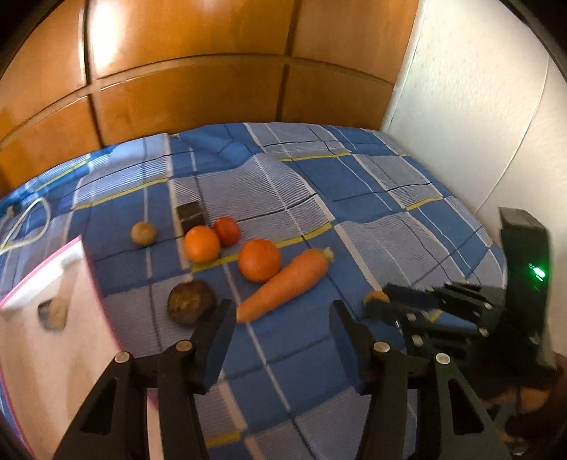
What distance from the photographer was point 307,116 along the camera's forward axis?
46.7cm

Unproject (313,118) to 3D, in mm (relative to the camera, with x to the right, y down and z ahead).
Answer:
(79, -323, 477)

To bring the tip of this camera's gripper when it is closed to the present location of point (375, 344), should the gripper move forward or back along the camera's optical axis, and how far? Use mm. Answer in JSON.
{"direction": "back", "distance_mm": 58}

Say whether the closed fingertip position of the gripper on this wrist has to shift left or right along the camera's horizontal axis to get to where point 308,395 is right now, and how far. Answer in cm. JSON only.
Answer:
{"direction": "right", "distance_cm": 2.1}

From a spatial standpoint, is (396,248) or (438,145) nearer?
(396,248)

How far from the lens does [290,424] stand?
124mm

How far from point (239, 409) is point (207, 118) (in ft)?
1.520

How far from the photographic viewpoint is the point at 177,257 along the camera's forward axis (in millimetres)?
206

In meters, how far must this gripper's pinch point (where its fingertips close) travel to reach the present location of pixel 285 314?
0.061

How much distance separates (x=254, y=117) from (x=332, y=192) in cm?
26.5

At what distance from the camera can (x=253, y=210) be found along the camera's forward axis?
10.27 inches

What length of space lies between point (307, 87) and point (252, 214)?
14.52 inches

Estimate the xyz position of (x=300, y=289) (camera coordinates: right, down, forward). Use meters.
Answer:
(0.016, 0.037, 0.186)

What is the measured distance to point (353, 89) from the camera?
444 mm

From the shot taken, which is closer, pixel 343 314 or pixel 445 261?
pixel 343 314

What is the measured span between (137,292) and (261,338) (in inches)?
4.96

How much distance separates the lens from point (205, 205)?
0.254 meters

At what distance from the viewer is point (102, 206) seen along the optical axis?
8.91 inches

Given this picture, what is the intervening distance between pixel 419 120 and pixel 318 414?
0.711m

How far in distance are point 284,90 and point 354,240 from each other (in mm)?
374

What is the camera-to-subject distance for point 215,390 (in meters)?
0.134

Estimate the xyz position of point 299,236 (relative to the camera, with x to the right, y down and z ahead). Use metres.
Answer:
(0.020, -0.011, 0.246)

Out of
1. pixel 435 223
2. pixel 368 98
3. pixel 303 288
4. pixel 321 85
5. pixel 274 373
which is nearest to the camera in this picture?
pixel 274 373

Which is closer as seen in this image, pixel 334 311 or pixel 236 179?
pixel 334 311

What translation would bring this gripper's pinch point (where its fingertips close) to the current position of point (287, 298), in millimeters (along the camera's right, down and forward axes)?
(5, 9, 52)

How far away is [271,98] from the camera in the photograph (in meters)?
0.393

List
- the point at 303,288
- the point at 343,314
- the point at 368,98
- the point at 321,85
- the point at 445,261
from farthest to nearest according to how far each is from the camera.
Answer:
the point at 368,98, the point at 321,85, the point at 445,261, the point at 303,288, the point at 343,314
